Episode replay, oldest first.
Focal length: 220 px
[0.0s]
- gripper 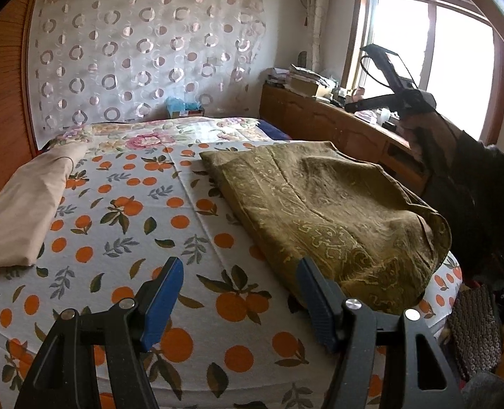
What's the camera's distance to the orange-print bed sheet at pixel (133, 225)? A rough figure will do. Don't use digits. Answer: twenty centimetres
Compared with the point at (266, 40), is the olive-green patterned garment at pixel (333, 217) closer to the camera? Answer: yes
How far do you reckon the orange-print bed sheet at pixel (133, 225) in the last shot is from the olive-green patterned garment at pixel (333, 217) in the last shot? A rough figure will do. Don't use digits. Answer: twenty-two centimetres
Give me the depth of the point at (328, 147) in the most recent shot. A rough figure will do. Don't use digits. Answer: forty-three centimetres
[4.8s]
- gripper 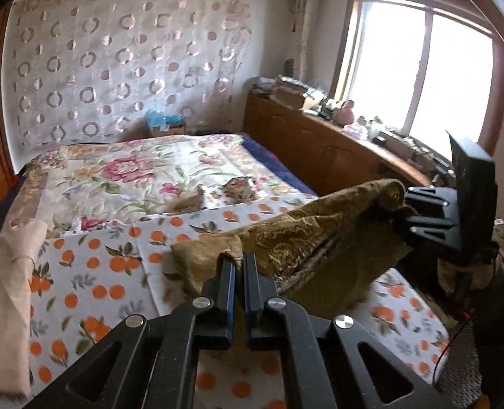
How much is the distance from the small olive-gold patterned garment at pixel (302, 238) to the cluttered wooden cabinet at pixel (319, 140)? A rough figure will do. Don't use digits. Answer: one hundred forty-six centimetres
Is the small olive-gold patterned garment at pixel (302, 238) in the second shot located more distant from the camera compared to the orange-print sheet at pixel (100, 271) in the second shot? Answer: no
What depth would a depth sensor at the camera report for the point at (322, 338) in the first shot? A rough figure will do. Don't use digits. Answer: seven centimetres
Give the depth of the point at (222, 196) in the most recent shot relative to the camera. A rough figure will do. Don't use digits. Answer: eighty centimetres
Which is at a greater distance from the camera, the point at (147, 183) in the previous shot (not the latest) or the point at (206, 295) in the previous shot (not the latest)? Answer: the point at (147, 183) in the previous shot (not the latest)
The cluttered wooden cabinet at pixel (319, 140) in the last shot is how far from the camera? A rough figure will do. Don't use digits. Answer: one hundred forty-five centimetres
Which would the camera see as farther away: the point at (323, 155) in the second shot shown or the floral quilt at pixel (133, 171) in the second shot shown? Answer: the point at (323, 155) in the second shot shown
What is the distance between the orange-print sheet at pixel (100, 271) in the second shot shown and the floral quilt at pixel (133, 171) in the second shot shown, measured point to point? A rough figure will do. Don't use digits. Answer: seventy-four centimetres
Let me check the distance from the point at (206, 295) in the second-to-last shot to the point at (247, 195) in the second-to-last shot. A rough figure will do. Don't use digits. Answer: twelve centimetres
